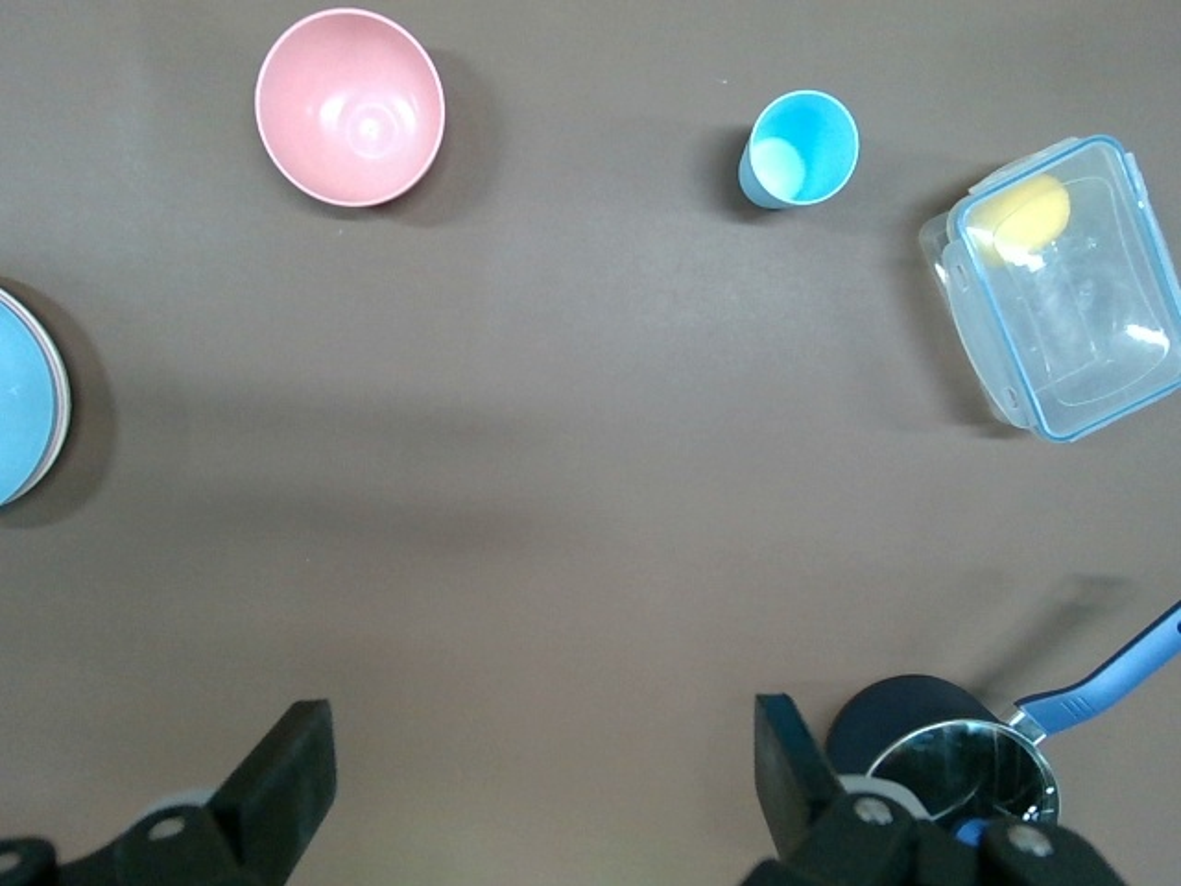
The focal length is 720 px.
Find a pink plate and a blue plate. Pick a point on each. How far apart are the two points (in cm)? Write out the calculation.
Pink plate: pixel (351, 91), depth ~ 54.6 cm
Blue plate: pixel (34, 392), depth ~ 55.4 cm
Gap in the image plane ~ 34.2 cm
Depth gap = 55.4 - 54.6 = 0.8 cm
Total distance = sqrt(gap in the image plane**2 + depth gap**2) = sqrt(34.2**2 + 0.8**2) = 34.2 cm
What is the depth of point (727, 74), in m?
0.563
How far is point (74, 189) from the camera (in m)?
0.562
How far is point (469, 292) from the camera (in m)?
0.583
